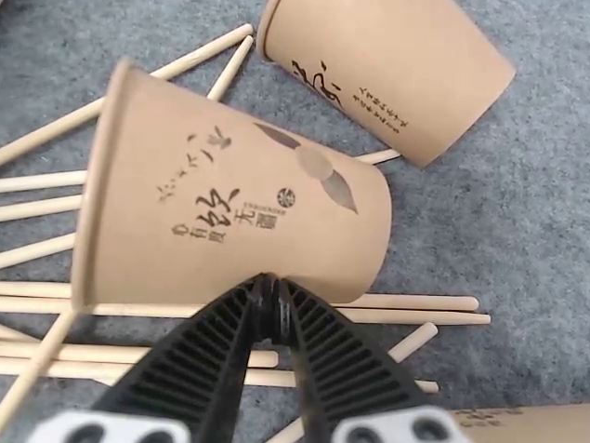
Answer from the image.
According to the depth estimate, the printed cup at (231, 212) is 10.8 centimetres from the camera.
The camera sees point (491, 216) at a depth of 19.3 centimetres.
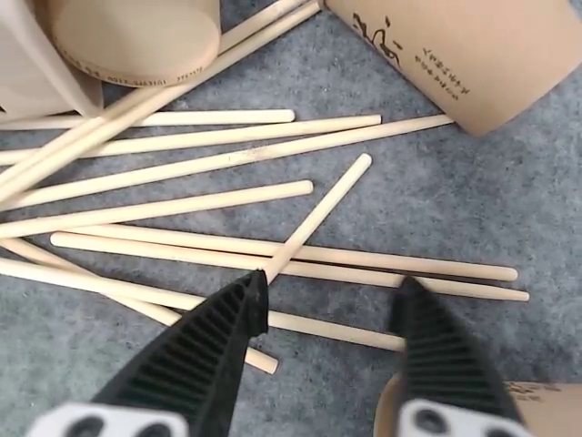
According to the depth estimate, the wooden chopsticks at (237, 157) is 17.2 centimetres from the camera.
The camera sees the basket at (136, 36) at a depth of 13.8 centimetres.
